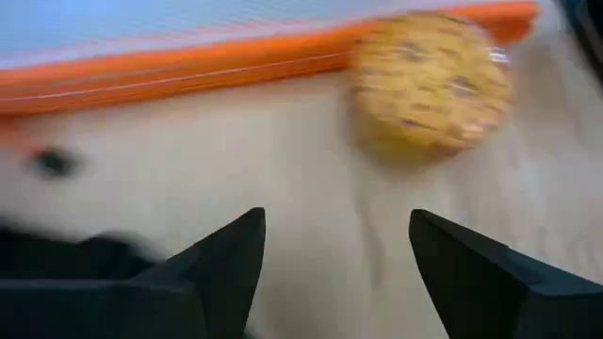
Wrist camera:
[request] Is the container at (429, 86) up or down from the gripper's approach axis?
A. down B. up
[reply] B. up
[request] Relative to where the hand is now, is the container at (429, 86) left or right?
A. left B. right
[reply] B. right
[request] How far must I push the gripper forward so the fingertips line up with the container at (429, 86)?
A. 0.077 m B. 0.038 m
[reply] B. 0.038 m
